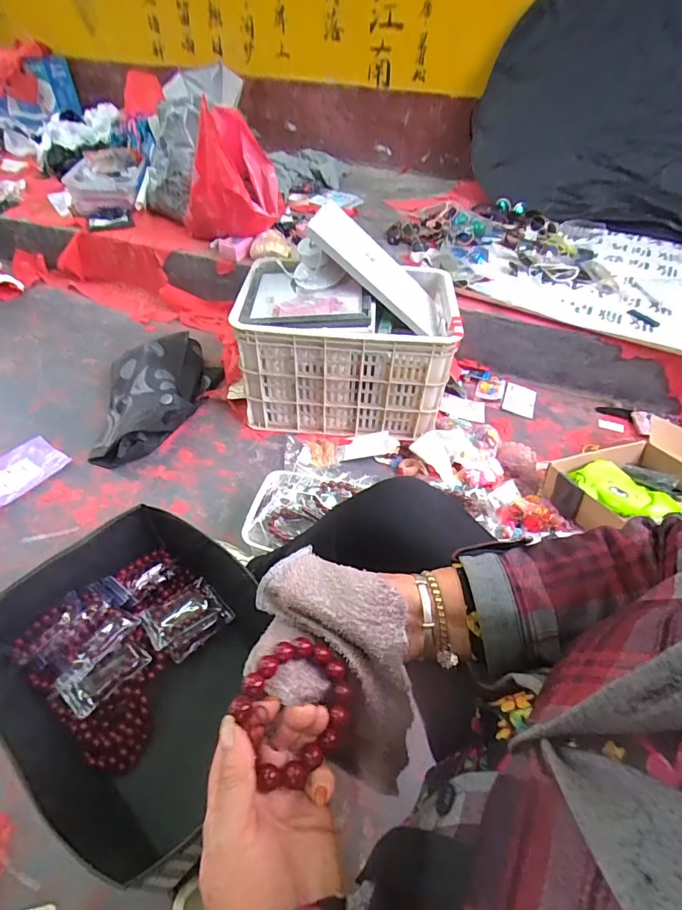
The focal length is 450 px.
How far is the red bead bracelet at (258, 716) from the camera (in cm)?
30.2
